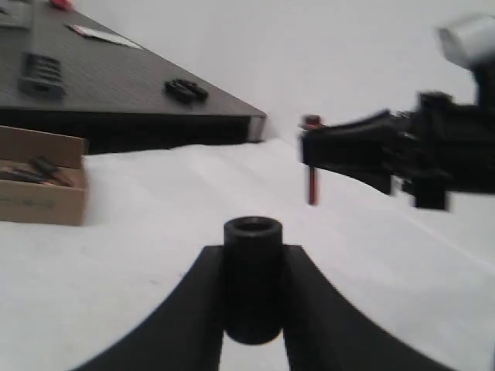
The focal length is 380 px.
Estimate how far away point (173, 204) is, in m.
0.573
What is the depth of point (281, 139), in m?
1.035
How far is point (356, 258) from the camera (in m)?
0.598
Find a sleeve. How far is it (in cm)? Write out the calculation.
Position in the image: (253, 290)
Edge pixels: (249, 345), (254, 216)
Size in pixels = √((254 - 249)² + (345 - 216)²) = 129 px
Actual size ≈ 3.6 cm
Depth = focal length × actual size / size in pixels = 380 × 3.6 / 129 = 10.6 cm
